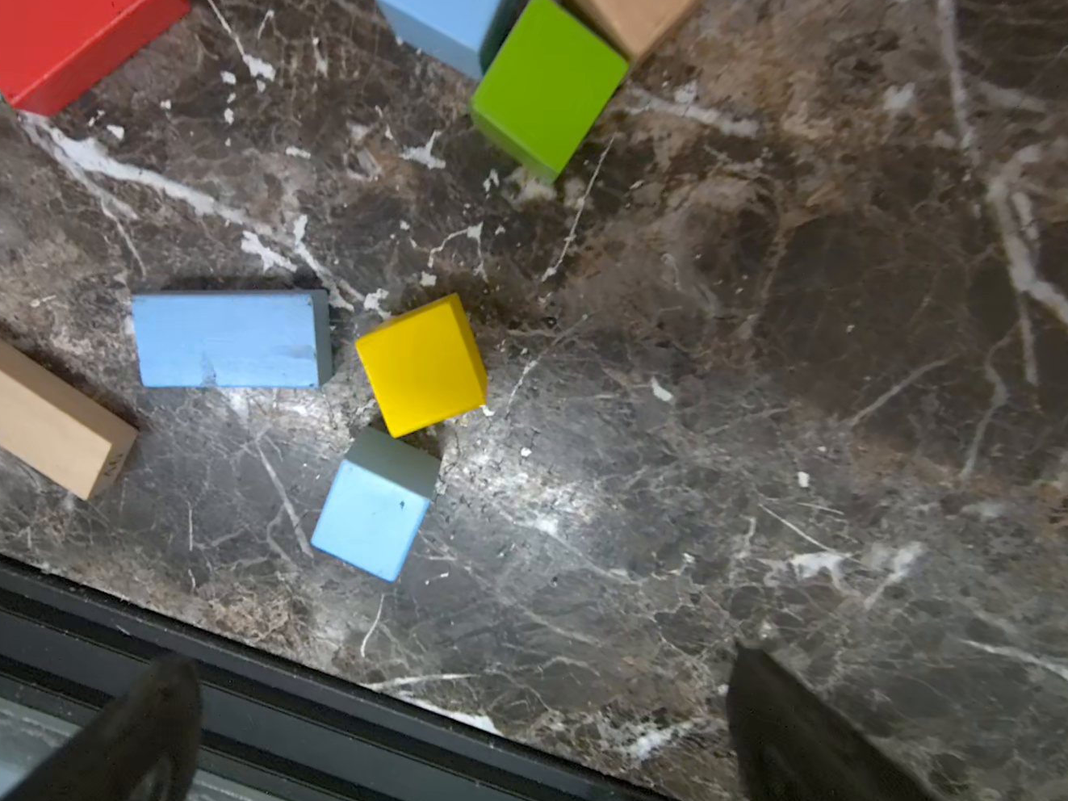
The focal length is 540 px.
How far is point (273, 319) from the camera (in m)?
0.17
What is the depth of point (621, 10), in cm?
13.4
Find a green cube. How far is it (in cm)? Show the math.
Location: (554, 75)
Edges: (496, 56), (594, 122)
Apparent span = √((594 − 496)² + (122 − 56)²) = 118 px
Real span ≈ 2.9 cm
Distance from the camera = focal length × real span / apparent span = 540 × 2.9 / 118 = 13.3 cm
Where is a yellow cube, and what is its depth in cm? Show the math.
Location: (420, 354)
Edges: (404, 314), (444, 419)
Apparent span = √((444 − 404)² + (419 − 314)²) = 112 px
Real span ≈ 3.0 cm
Distance from the camera = focal length × real span / apparent span = 540 × 3.0 / 112 = 14.5 cm
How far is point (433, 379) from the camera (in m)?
0.16
